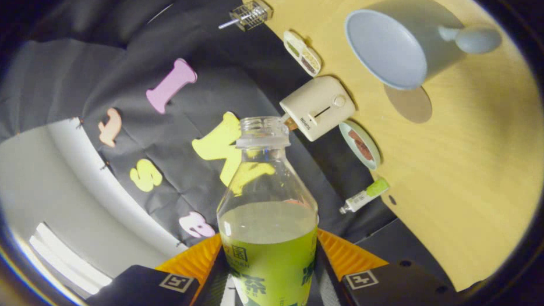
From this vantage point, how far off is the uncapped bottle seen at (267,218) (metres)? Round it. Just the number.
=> 0.09
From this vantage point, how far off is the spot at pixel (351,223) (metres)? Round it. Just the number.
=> 0.94
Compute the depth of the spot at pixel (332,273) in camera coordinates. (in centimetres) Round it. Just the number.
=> 7
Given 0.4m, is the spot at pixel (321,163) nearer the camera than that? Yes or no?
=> no
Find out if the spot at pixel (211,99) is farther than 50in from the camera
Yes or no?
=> no
